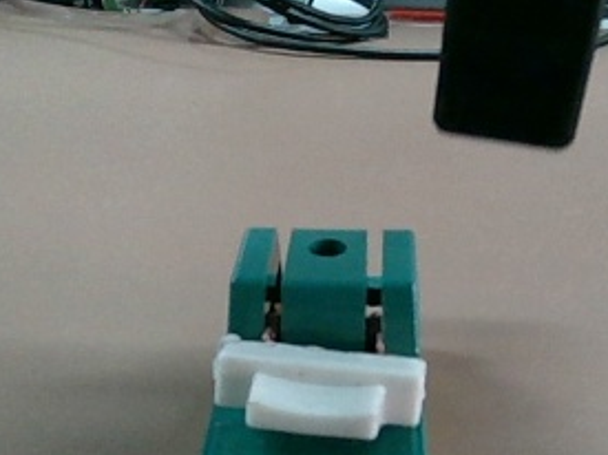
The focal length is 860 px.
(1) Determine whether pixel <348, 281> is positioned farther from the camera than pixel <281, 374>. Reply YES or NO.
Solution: YES
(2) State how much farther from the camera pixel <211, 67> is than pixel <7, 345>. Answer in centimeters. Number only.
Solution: 25.2
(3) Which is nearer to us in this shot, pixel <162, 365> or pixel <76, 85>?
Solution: pixel <162, 365>
